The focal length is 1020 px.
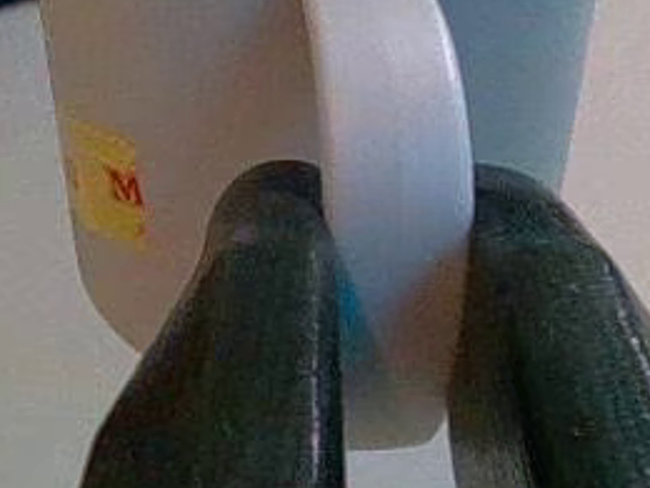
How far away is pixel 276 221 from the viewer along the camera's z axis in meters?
0.086

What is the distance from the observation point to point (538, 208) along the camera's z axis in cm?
8.8

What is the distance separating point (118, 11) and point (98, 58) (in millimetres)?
11

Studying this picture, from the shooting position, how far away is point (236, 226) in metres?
0.089

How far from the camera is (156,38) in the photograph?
11.8cm

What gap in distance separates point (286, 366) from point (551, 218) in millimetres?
29

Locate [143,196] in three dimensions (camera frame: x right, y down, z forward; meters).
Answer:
(-0.024, -0.007, 0.137)

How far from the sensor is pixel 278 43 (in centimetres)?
10.9

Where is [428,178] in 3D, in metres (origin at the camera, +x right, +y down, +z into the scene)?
(0.009, -0.005, 0.084)

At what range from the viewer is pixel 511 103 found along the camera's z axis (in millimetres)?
129

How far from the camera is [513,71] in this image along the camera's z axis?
4.95 inches

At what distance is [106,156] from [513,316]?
80 millimetres

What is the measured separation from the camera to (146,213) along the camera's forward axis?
0.456 feet

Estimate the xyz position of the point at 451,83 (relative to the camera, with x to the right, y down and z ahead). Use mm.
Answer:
(11, -14, 86)

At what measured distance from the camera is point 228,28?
4.34 inches
